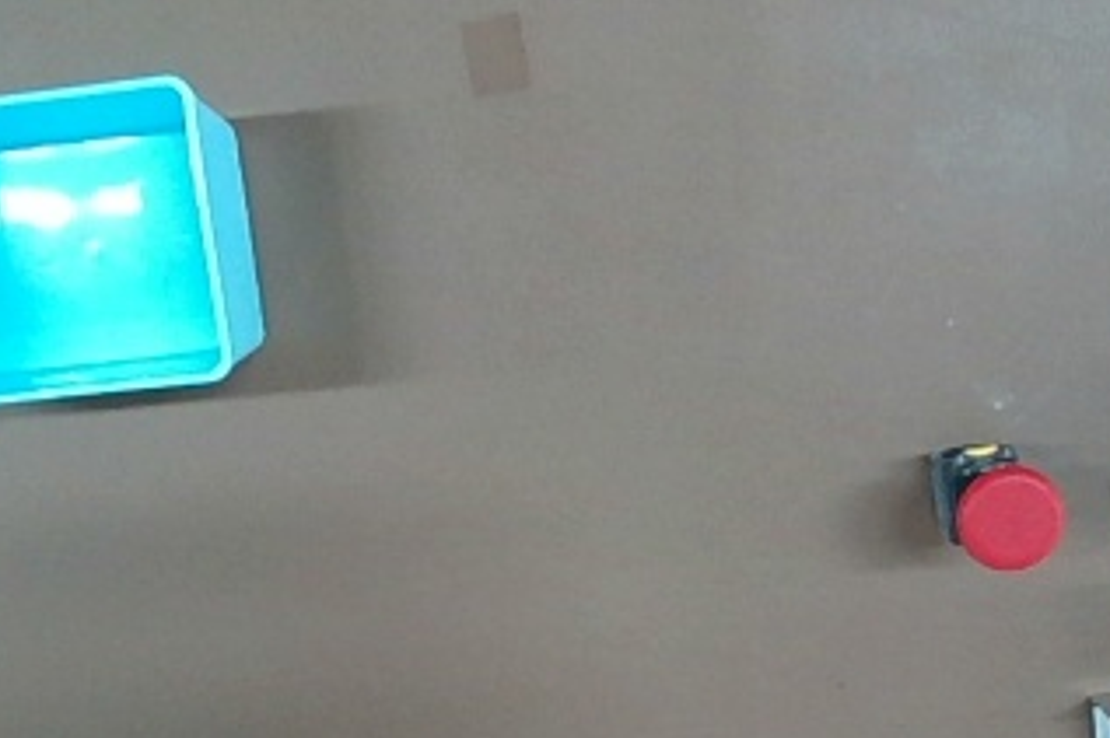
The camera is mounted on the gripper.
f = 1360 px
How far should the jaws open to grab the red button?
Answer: I'd put it at 3.9 centimeters.
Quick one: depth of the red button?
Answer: Around 49.1 centimeters.
